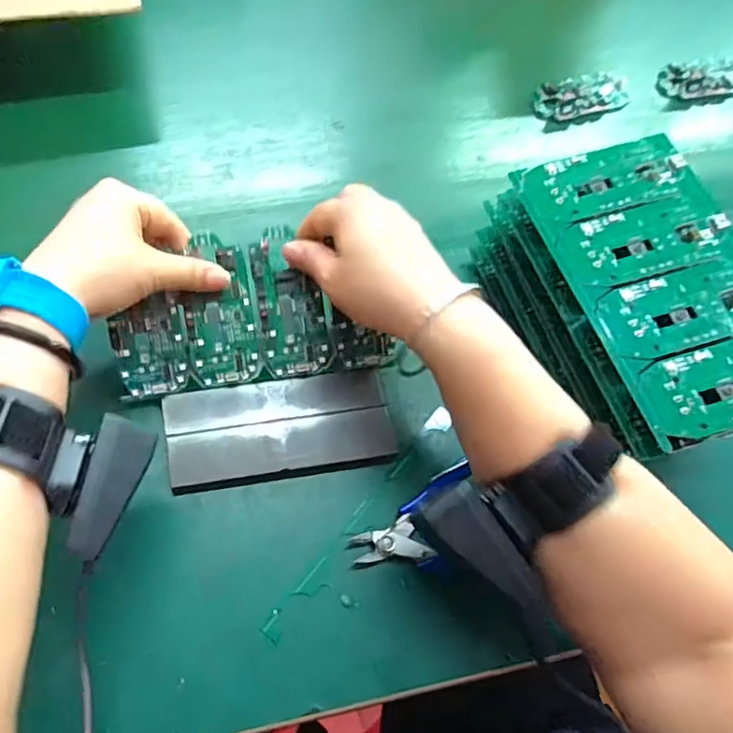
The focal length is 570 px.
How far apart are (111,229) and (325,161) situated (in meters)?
0.262

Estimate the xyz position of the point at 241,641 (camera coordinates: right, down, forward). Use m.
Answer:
(-0.074, 0.164, 0.312)

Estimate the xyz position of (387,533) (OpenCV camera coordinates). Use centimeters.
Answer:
(1.2, 10.6, 35.0)

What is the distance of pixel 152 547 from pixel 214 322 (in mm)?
151

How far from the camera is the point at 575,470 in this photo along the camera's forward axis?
287mm

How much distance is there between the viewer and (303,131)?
0.521 m

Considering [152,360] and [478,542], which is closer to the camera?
[478,542]

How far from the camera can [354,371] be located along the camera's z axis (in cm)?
39.6

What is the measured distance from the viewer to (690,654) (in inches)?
10.23

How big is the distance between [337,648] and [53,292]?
251mm

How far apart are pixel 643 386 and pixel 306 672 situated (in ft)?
0.812

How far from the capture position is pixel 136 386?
0.352 m

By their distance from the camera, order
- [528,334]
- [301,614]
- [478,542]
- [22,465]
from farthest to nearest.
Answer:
[528,334]
[301,614]
[478,542]
[22,465]

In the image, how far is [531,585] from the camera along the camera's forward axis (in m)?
0.291

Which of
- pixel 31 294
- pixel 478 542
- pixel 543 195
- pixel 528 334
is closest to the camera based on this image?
pixel 31 294

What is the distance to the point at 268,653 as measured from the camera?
31.3 centimetres

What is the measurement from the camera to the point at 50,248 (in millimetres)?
277

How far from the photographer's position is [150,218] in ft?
1.094

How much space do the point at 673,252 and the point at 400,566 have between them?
0.805 ft

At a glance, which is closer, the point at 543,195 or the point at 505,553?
the point at 505,553

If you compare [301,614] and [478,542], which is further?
[301,614]

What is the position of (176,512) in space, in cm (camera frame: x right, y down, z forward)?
(-12.1, 9.3, 33.6)

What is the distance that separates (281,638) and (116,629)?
9.7 centimetres
